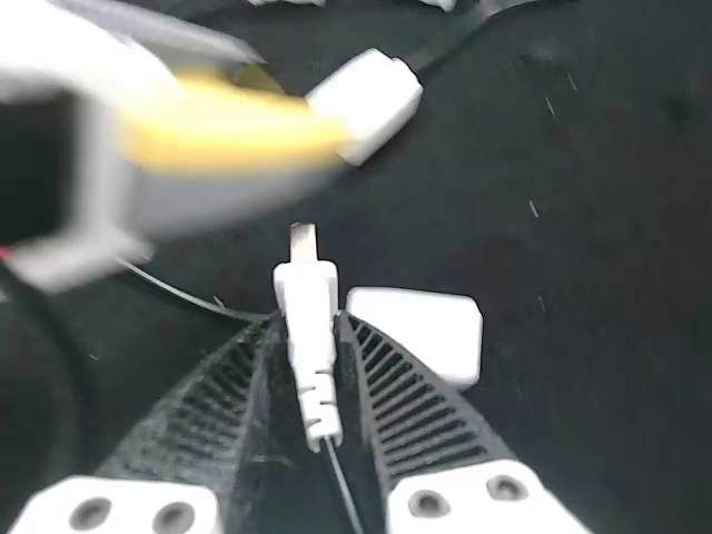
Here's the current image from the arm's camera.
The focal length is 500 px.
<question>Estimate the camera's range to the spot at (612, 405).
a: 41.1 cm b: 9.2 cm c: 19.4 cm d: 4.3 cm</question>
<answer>c</answer>
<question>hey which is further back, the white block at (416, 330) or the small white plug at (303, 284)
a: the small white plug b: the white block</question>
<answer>b</answer>
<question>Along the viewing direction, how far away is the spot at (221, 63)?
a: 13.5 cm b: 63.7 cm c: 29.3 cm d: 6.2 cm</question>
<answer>a</answer>
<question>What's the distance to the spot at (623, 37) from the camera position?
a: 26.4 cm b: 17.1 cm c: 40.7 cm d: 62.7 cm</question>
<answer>a</answer>
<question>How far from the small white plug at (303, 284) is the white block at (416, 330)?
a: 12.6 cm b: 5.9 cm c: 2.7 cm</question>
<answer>b</answer>
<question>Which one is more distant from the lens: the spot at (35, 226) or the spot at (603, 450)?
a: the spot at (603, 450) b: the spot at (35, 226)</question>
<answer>a</answer>
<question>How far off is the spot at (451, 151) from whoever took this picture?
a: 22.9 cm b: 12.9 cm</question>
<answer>a</answer>
